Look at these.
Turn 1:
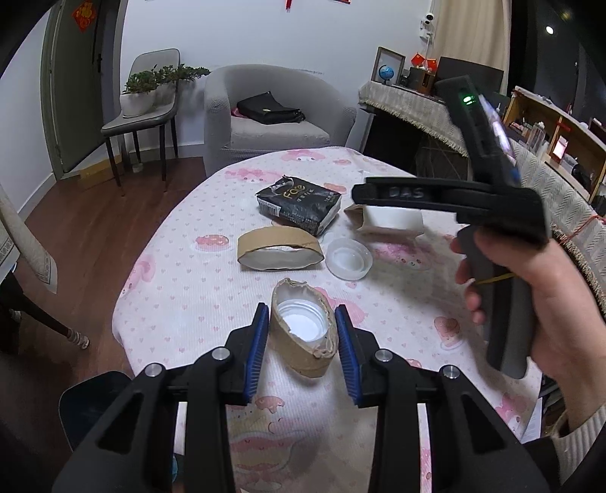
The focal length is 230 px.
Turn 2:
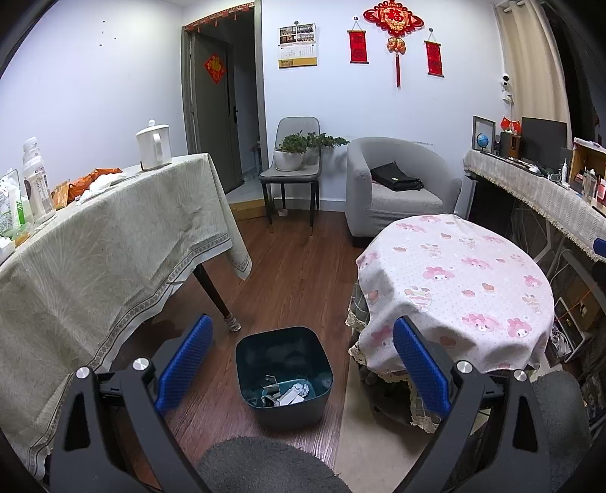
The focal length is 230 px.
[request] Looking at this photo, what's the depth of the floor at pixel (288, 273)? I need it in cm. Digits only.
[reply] 129.9
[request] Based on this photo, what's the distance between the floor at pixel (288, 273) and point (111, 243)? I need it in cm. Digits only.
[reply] 102.1
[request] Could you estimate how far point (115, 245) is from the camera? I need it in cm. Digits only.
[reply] 33.8
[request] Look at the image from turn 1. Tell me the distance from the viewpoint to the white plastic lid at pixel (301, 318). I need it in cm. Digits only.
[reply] 12.8
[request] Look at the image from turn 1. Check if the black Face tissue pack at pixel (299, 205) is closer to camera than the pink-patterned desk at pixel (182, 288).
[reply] No
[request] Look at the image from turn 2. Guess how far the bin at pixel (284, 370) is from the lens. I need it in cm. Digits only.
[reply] 71.1
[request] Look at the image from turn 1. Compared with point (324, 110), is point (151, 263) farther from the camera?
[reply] No
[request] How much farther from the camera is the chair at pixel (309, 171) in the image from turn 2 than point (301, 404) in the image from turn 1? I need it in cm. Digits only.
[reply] 146.1
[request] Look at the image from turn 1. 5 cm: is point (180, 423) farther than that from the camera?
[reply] Yes
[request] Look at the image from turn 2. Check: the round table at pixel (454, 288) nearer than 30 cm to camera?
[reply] No
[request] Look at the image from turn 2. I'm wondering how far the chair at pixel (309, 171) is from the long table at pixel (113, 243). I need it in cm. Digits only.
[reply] 141.5
